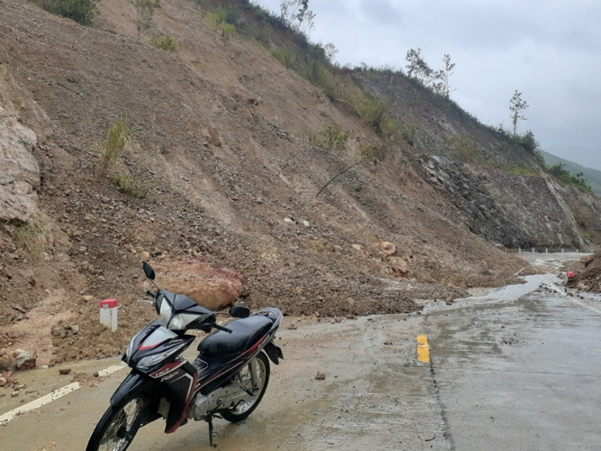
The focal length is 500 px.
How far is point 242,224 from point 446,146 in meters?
35.1

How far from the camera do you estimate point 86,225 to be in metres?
10.2

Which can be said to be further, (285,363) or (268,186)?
(268,186)

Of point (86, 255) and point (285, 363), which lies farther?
point (86, 255)

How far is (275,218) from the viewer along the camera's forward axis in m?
16.2

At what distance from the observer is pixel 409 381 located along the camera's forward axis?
521 centimetres

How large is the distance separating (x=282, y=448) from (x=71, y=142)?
11.4 m

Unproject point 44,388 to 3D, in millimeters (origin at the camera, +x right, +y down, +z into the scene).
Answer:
(-2652, 1686, 5235)

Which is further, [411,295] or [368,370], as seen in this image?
[411,295]

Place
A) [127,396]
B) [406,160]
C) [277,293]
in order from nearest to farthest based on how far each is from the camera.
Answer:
1. [127,396]
2. [277,293]
3. [406,160]

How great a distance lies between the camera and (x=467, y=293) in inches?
560

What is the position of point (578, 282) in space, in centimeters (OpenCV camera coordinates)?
(886, 183, 1591)

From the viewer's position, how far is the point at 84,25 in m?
21.5

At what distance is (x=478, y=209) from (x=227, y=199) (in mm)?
27275

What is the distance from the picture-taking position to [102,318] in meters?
7.17

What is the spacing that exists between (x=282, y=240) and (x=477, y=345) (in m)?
7.93

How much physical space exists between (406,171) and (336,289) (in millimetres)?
24953

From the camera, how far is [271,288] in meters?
10.4

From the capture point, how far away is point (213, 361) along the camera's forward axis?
13.3 ft

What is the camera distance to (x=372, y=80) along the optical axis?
5070 cm

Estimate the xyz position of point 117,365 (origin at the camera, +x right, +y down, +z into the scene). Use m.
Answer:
(-2.21, 1.69, 6.08)

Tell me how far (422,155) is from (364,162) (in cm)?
1083

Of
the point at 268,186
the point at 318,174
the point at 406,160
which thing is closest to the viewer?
the point at 268,186
